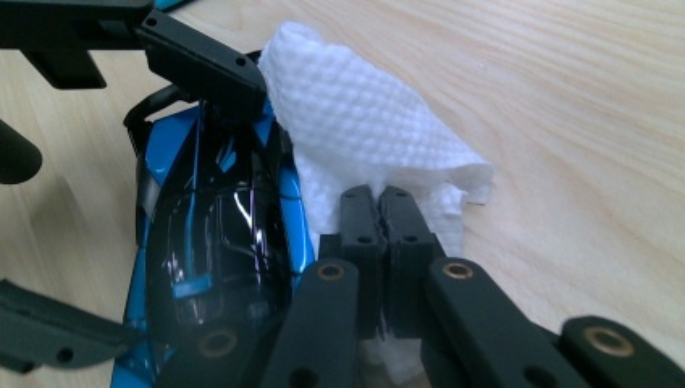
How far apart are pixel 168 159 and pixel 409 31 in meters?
0.116

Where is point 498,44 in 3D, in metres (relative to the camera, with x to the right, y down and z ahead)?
(0.063, -0.060, 0.140)

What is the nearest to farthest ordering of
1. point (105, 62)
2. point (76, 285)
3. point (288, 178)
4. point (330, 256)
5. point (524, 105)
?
point (330, 256) < point (288, 178) < point (524, 105) < point (76, 285) < point (105, 62)

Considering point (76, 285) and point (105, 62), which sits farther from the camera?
point (105, 62)

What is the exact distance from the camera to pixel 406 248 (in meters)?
0.068

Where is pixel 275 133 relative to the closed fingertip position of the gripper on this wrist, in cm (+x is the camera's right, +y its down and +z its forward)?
(-3.1, -2.6, 0.3)

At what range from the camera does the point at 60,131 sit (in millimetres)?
211

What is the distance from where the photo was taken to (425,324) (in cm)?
6.9

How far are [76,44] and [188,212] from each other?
2.43 inches

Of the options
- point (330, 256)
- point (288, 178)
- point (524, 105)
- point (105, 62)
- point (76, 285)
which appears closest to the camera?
point (330, 256)

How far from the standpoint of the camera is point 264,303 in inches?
3.26

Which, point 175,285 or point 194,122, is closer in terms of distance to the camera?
point 175,285

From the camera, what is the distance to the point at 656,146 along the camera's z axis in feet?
0.339

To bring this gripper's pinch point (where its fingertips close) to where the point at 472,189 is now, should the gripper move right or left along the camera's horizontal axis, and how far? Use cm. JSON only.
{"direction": "right", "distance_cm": 3.0}

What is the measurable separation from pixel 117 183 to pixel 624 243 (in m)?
0.203

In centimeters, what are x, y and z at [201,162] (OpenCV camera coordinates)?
(-4.5, -1.0, 11.2)

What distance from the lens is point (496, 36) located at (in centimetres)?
14.2

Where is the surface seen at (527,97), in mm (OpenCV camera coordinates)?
(66, -34, 124)

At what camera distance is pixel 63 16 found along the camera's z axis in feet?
0.323

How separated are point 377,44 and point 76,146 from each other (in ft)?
0.577

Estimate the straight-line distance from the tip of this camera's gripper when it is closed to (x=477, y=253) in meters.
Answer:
0.034

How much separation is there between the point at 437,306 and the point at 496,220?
57 mm

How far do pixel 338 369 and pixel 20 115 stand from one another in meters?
0.303

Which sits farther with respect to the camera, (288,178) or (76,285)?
(76,285)

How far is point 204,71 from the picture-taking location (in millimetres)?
107

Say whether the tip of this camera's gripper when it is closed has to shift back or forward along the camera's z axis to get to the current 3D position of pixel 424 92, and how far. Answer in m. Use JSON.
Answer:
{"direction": "forward", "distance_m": 0.027}

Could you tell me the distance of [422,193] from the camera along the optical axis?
9.4 centimetres
